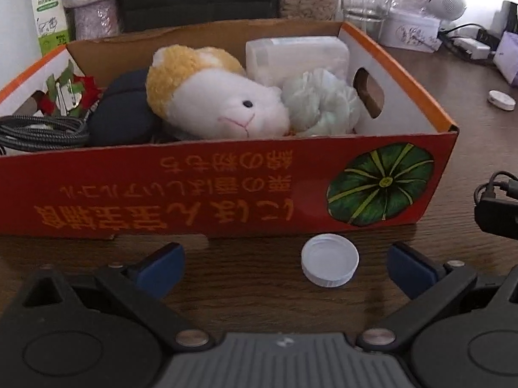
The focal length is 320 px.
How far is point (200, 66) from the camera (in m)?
0.22
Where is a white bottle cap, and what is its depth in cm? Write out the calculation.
Position in the image: (330, 261)
Edges: (300, 260), (359, 260)
Size in pixels = 359 - 300 = 59 px
Physical size ≈ 3.1 cm
Distance from the camera = focal length · physical size / size in pixels = 320 · 3.1 / 59 = 16.8 cm
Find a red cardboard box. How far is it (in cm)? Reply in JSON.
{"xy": [205, 188], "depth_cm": 14.9}
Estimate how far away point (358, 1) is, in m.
0.48
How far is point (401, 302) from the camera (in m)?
0.15
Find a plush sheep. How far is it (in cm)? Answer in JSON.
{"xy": [220, 103], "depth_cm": 19.9}
